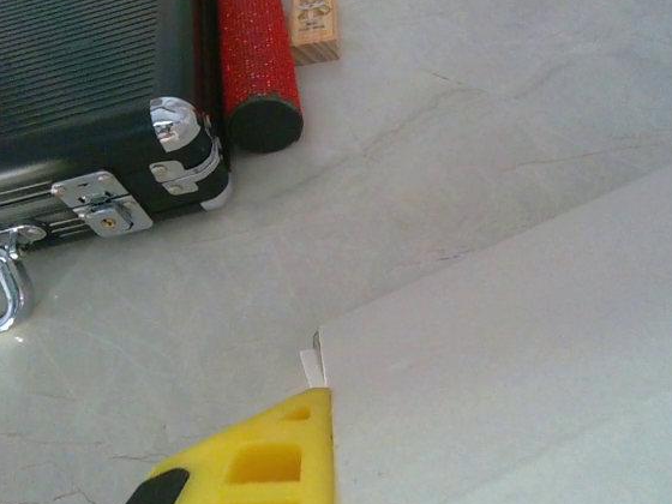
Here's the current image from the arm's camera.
**distance from camera to pixel [372, 109]? Measure in centimeters. Just the number.**
25.5

**what depth is pixel [283, 292] at
Measure in centimeters. Just the number.**
20.8

**How far is pixel [305, 61] from me, looking through this camera? Measure in centimeters. Just the number.**
28.1

**Report the depth value at pixel [334, 63]. Measure in centimeters. Just the number.**
27.9

**How much further away from here is pixel [285, 141] than pixel [54, 365]? Measure in centimeters. Just the number.**
3.6

**What distance is pixel [271, 269] from the camera at? Measure in centimeters. Just the number.**
21.5

**What's the as-the-crow-flies distance from pixel [271, 269] to pixel [372, 109]? Measure in centimeters. Just the number.**
10.6

**Give the 3D distance separating pixel [305, 61] and pixel [334, 63]. Measure in centimeters. Just the number.**
1.7

